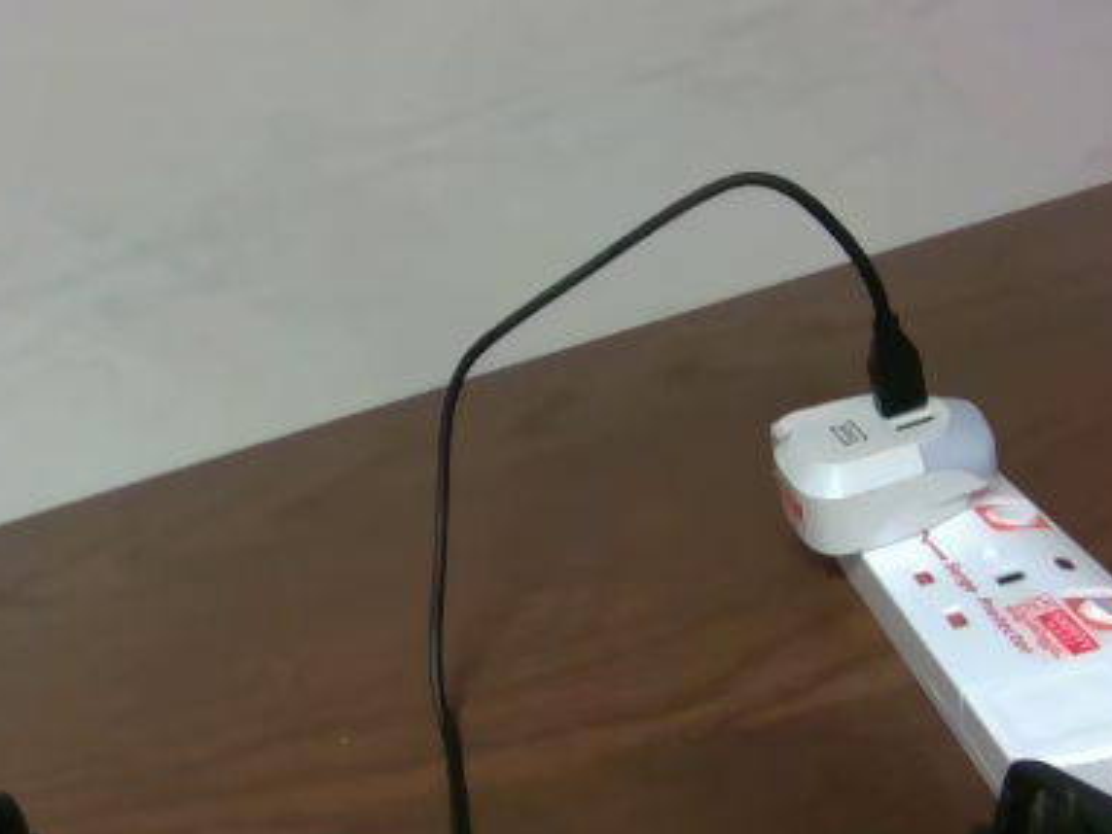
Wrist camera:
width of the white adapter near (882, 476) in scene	6.8 cm
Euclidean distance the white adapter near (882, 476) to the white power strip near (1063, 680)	8.5 cm
